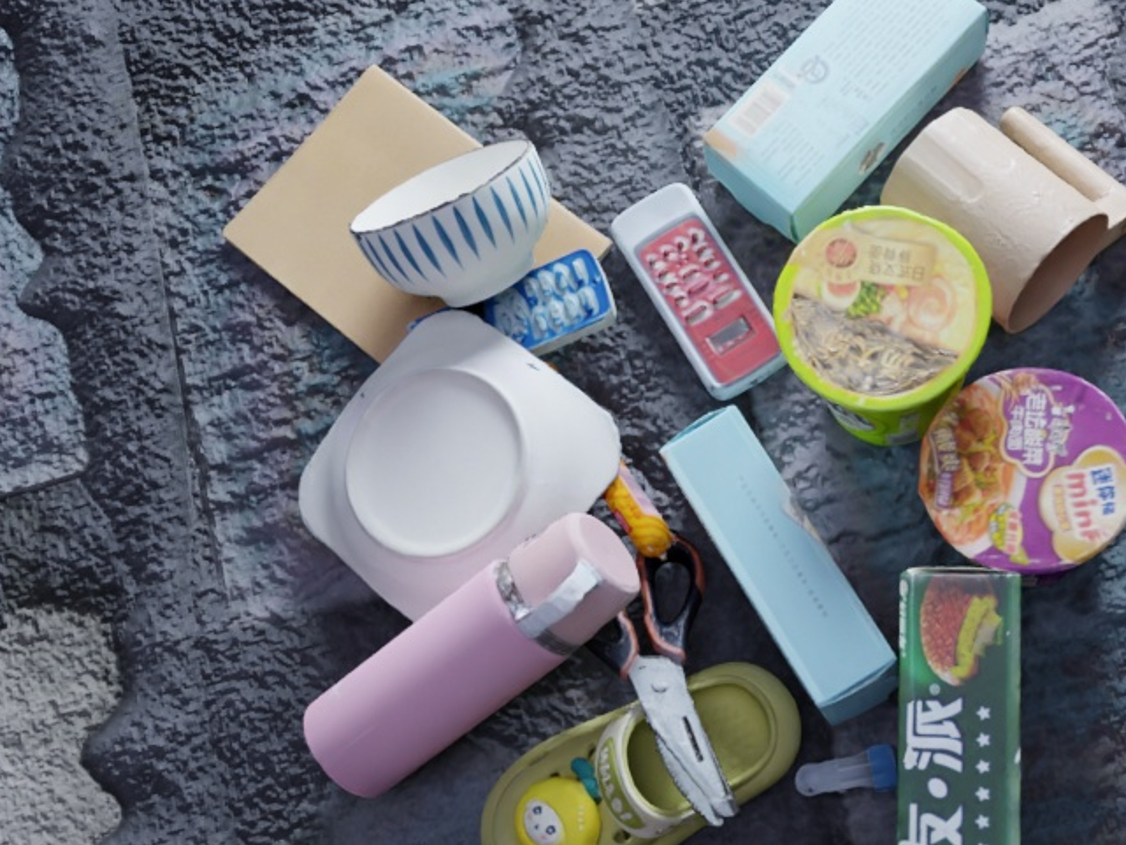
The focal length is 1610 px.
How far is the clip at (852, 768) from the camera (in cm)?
88.5
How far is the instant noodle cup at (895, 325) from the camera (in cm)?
88.2
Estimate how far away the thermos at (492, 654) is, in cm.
86.3
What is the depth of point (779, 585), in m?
0.861
